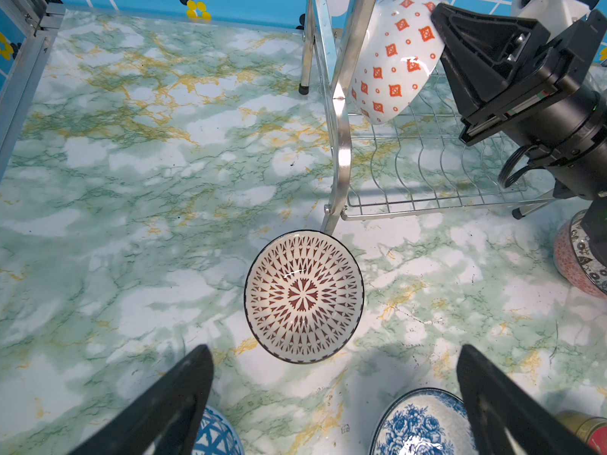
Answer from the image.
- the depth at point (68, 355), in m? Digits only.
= 0.273
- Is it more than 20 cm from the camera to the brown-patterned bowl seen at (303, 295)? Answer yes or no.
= Yes
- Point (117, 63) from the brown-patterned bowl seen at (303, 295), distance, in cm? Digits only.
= 41.3
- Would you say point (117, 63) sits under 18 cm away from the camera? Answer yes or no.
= No
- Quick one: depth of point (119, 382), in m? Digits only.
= 0.269
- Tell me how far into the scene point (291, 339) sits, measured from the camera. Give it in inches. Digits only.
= 10.3
